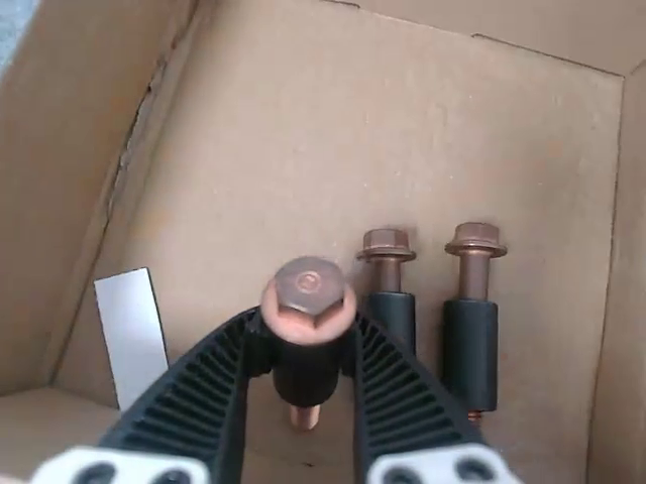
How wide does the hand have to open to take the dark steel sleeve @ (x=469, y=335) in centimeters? 1.7
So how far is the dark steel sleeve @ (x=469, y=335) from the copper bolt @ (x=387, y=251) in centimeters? 3.9
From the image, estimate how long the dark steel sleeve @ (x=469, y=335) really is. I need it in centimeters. 3.5
